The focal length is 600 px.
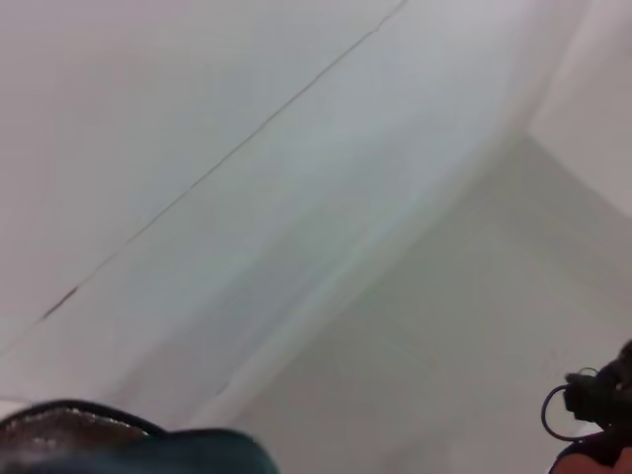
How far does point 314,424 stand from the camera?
4.634 ft

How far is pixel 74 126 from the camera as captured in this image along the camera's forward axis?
1.438 ft

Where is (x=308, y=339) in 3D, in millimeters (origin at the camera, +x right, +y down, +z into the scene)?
(-3, 237, 1432)

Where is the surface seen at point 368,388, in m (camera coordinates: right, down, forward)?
(0.140, 0.354, 1.434)

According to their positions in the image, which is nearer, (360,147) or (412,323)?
(360,147)

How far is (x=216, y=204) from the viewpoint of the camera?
0.66 metres

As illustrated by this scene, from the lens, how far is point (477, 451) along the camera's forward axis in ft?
4.60

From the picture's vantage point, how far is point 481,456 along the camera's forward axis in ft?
4.59

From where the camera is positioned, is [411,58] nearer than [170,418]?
Yes

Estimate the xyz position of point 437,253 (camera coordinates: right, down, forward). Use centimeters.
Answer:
(32.2, 3.4, 151.3)

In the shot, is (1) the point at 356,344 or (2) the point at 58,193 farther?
(1) the point at 356,344

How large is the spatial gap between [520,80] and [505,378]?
707 millimetres

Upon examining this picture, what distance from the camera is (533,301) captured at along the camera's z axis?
1.48 meters

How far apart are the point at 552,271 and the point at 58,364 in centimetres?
120.1

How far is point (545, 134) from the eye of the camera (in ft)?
5.09

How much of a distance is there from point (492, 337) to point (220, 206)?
99.5 centimetres

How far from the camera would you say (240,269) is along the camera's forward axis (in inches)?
33.19

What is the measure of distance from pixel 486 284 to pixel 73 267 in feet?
3.73

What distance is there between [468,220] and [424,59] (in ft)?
2.74

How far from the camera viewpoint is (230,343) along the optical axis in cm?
105.5

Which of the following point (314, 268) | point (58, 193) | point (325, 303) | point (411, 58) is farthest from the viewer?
point (325, 303)

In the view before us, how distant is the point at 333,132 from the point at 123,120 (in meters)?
0.32

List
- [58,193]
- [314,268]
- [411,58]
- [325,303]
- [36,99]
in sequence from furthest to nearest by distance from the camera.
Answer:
1. [325,303]
2. [314,268]
3. [411,58]
4. [58,193]
5. [36,99]
